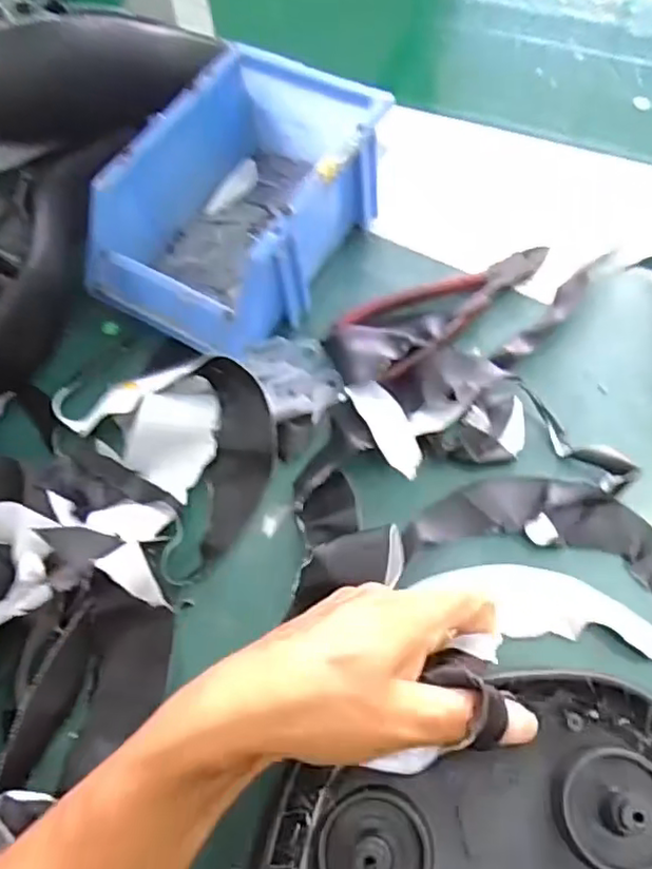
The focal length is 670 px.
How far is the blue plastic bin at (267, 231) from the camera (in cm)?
41.1
